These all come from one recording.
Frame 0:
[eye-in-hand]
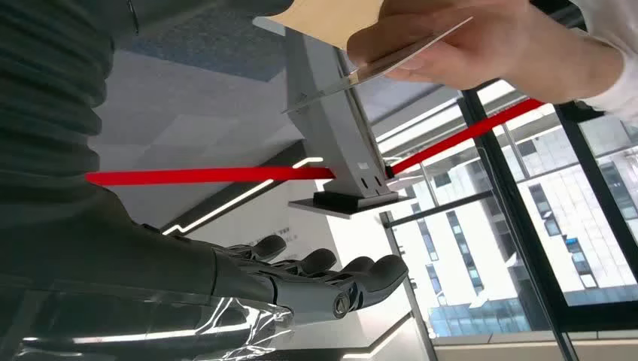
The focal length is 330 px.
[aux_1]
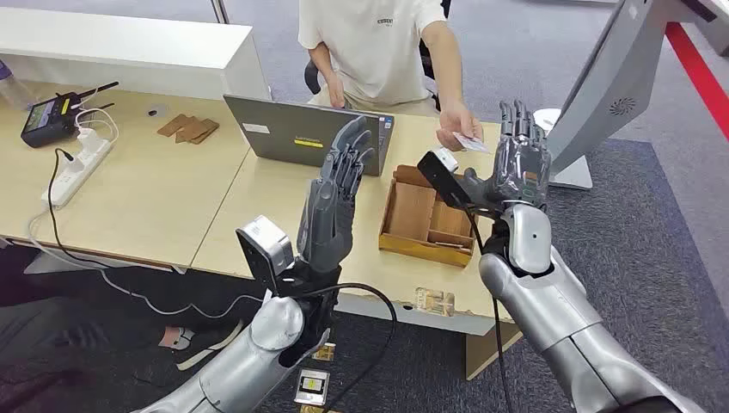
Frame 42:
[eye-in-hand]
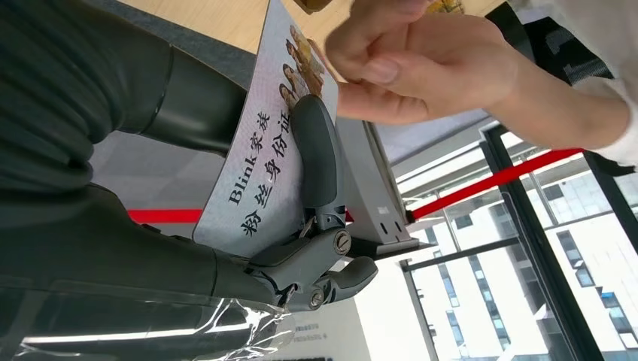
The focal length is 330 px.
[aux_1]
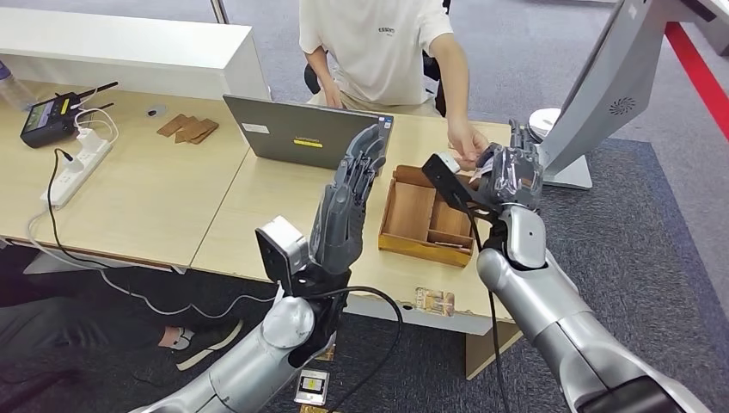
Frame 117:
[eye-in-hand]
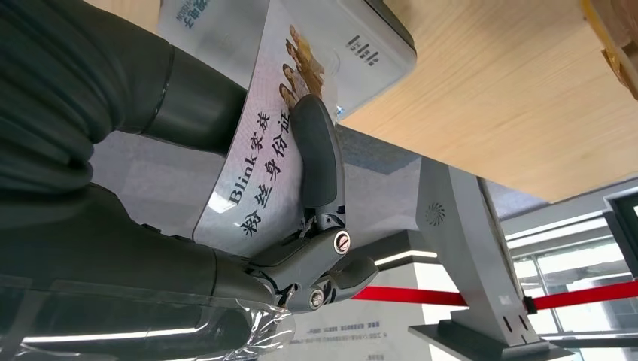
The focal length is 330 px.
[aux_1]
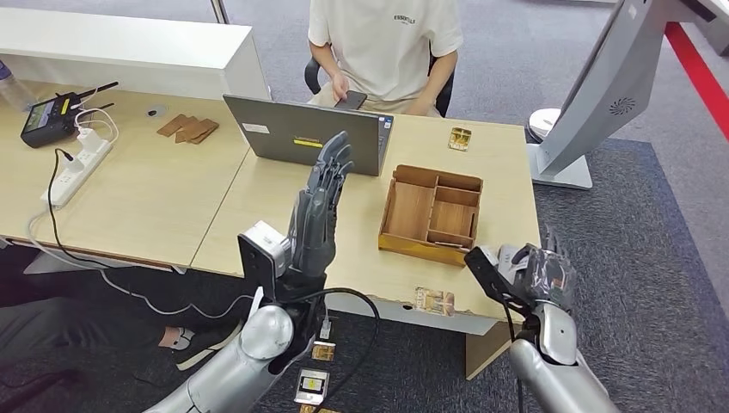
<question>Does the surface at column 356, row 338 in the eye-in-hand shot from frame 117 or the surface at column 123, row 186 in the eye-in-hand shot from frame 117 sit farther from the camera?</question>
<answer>I'd go with the surface at column 356, row 338 in the eye-in-hand shot from frame 117.</answer>
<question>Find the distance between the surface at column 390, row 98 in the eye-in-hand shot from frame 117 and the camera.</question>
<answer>0.25 m, roughly.</answer>
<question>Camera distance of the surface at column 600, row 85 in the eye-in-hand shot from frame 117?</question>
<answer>The surface at column 600, row 85 in the eye-in-hand shot from frame 117 sits about 0.26 m away.</answer>
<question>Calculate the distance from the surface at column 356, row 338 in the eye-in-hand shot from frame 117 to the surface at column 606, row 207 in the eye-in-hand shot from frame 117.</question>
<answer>2.53 m</answer>
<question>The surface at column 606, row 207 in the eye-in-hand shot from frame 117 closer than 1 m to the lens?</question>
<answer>No</answer>
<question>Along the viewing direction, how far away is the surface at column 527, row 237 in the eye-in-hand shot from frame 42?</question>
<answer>Maybe 2.96 m.</answer>
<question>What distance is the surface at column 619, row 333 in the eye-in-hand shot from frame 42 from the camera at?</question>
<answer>2.72 m or so.</answer>
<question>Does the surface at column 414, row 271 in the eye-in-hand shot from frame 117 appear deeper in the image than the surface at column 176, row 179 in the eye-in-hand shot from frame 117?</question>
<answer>Yes</answer>
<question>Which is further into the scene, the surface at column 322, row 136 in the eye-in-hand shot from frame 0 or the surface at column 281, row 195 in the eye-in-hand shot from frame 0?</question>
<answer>the surface at column 281, row 195 in the eye-in-hand shot from frame 0</answer>
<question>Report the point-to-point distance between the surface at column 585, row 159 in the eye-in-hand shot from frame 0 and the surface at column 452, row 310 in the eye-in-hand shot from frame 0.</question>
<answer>Around 2.08 m, point to point.</answer>
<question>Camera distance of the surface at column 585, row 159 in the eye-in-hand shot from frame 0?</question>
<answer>Approximately 2.90 m.</answer>
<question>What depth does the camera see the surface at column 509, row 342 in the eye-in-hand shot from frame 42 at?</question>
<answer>3.23 m.</answer>
